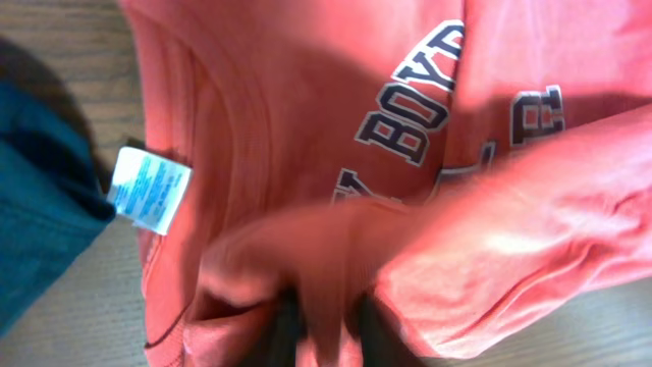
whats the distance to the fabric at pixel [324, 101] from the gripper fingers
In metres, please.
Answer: 0.118 metres
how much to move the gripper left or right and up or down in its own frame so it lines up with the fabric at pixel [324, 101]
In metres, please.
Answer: left by 0.002 metres, up by 0.033 metres
